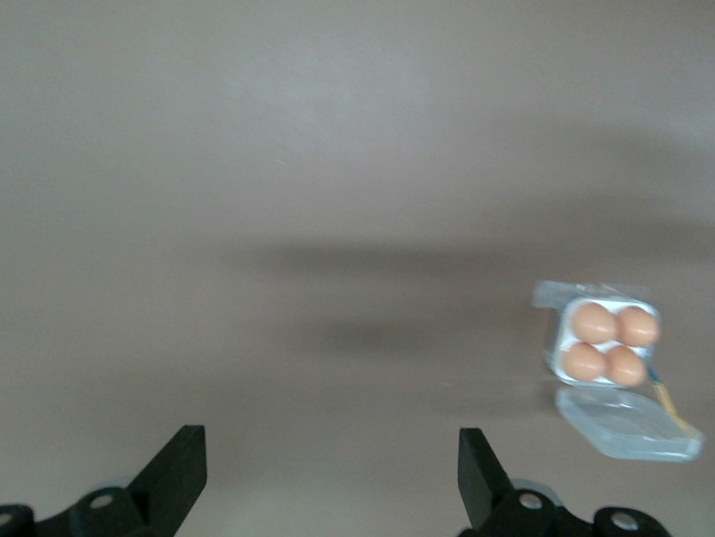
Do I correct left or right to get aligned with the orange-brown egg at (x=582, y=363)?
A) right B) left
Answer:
A) right
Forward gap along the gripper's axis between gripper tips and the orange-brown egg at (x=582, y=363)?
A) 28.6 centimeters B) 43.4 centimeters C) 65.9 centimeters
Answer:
A) 28.6 centimeters
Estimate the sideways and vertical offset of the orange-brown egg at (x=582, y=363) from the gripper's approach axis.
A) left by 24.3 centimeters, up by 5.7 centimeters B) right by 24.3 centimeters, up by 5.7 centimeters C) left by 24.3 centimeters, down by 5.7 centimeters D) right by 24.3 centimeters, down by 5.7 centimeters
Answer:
D) right by 24.3 centimeters, down by 5.7 centimeters
